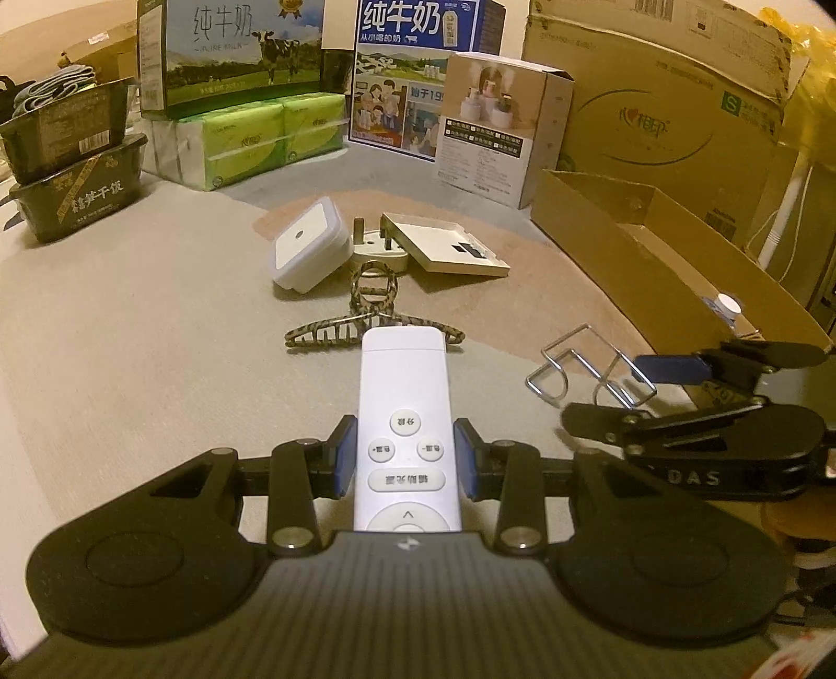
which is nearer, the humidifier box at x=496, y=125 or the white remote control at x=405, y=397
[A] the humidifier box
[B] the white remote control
B
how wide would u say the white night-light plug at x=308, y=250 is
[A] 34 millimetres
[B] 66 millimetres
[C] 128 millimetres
B
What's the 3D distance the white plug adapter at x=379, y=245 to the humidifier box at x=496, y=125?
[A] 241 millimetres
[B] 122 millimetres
A
